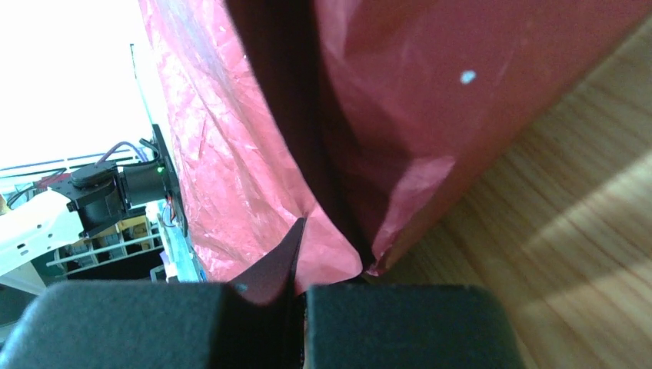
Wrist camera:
the surface at 613,230 observed depth (centimeters): 5.8
the surface at 516,186 depth estimate (centimeters): 7.1
the surface at 601,250 / the surface at 527,321 distance (centimeters): 2.5
more distant of the surface at 601,250 / the surface at 217,193: surface at 217,193
the surface at 613,230 to the surface at 217,193 dist (centimeters): 20.1
the surface at 539,184 z-depth (centimeters): 6.6
